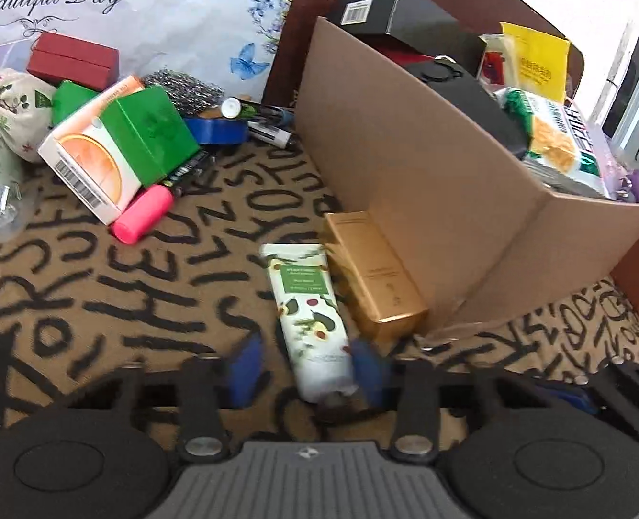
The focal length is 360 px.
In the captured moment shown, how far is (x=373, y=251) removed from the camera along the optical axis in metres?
0.21

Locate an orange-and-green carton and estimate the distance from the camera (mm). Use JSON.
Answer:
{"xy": [117, 157], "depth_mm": 190}

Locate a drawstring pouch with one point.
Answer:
(2, 109)

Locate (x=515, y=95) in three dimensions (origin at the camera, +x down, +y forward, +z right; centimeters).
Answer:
(-9.6, 17.1, 11.6)

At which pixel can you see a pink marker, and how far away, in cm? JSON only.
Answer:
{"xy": [143, 215], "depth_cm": 18.8}

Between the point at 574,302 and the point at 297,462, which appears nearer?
the point at 297,462

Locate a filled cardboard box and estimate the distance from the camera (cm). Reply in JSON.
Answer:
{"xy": [433, 181], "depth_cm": 17.2}

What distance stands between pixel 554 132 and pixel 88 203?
269 millimetres

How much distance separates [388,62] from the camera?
0.609 feet

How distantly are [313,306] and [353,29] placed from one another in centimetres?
20.9

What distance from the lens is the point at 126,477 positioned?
0.154 feet

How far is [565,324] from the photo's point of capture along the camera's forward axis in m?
0.24

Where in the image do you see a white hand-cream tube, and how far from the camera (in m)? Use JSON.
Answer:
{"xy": [311, 315], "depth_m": 0.173}

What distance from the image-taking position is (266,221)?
0.757ft

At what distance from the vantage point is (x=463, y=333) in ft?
0.65

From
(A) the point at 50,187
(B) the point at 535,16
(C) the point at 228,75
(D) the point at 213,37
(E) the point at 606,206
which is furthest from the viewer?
(B) the point at 535,16

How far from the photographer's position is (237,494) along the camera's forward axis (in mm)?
48

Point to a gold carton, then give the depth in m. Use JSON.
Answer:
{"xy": [375, 277], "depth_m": 0.193}

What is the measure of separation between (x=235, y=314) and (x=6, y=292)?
0.421ft

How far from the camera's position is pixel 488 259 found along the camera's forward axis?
0.478 feet

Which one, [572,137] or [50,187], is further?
[50,187]

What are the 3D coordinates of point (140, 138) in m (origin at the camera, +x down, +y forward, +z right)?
(-0.075, 0.191, -0.110)

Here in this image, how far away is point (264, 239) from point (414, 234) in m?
0.09
